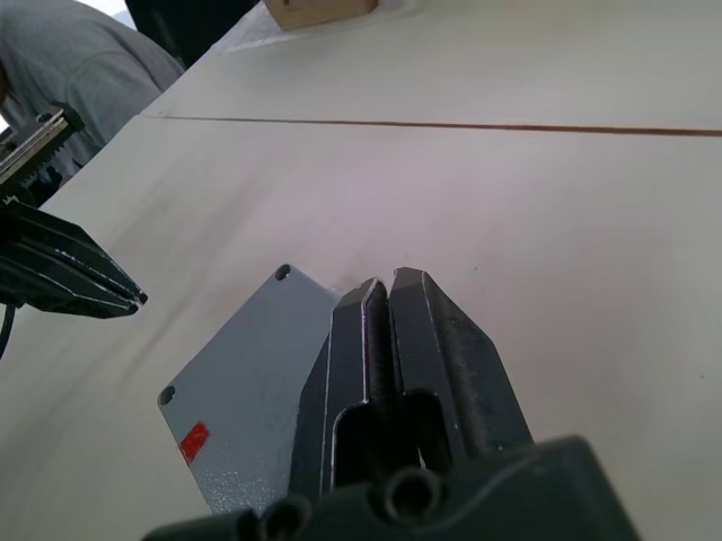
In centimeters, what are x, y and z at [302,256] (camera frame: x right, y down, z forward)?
(-3.2, -0.6, 24.5)

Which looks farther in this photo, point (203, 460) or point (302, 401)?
point (203, 460)

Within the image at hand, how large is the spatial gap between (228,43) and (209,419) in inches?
23.66

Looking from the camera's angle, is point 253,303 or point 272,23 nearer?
point 253,303

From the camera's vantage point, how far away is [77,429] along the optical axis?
24.3 cm

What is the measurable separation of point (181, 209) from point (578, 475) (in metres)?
0.360

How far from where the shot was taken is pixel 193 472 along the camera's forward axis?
11.7 cm

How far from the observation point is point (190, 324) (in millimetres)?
259

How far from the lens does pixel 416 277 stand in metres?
0.081

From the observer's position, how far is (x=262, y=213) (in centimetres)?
29.6

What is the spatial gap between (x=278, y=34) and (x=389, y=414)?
22.80 inches

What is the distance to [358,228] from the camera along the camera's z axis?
0.792 feet

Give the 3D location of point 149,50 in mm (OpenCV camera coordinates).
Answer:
(-398, -411, 823)

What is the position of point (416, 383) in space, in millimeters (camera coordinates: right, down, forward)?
(8, 16, 62)

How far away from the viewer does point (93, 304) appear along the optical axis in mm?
181

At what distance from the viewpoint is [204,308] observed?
0.262 m

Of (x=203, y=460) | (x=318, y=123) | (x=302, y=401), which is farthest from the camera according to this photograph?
(x=318, y=123)

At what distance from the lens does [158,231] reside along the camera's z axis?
35.0 centimetres

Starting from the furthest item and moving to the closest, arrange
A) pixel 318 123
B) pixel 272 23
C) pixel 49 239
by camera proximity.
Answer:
pixel 272 23 → pixel 318 123 → pixel 49 239

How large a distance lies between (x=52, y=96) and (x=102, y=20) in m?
0.168

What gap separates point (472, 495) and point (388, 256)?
174 millimetres

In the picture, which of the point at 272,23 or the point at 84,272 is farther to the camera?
the point at 272,23

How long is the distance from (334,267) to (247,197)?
0.124m
